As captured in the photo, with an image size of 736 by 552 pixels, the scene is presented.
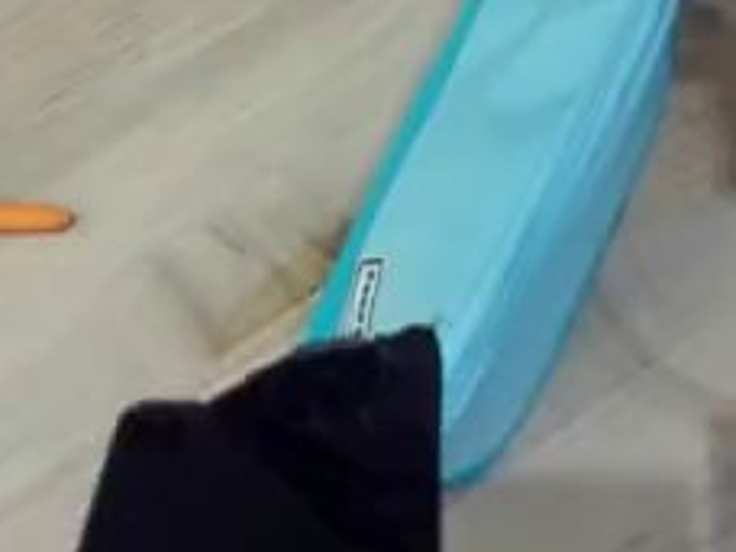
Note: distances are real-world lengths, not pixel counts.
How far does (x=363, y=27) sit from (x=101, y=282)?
0.458 feet

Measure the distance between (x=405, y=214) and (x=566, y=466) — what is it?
0.11m

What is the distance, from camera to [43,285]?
0.44 m

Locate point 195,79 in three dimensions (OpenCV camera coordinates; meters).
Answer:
(-0.066, -0.076, 0.456)

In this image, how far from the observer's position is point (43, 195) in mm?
446

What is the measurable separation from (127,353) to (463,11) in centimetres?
17.5

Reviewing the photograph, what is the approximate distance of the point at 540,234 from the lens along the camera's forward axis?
1.112 ft

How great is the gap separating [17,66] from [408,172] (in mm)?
164

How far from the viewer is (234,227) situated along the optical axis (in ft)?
1.45

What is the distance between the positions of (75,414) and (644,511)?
0.672ft

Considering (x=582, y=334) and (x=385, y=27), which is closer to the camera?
(x=582, y=334)

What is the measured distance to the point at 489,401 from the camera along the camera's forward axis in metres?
0.36

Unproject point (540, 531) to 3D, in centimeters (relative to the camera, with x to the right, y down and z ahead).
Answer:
(6.1, 9.0, 41.2)

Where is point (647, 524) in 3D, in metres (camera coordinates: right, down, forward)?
(0.099, 0.088, 0.411)

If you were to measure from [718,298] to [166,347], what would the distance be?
20.4 cm

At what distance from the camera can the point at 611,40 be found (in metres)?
0.36

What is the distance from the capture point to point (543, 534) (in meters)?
0.41

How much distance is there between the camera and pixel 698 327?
42.8cm

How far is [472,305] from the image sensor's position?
1.105ft
